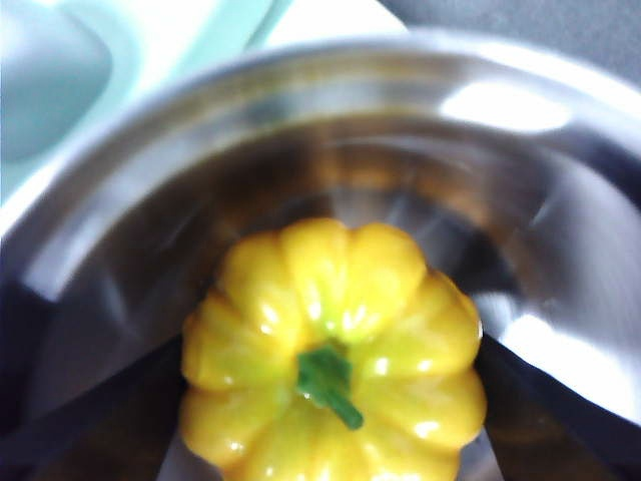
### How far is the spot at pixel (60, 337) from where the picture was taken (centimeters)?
10.4

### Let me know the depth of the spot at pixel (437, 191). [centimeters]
14.8

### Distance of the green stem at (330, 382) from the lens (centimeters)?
9.1

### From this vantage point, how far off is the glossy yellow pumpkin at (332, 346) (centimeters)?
9.6

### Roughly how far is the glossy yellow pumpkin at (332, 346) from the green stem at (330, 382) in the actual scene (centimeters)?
0.8

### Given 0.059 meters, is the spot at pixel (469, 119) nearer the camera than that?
No.

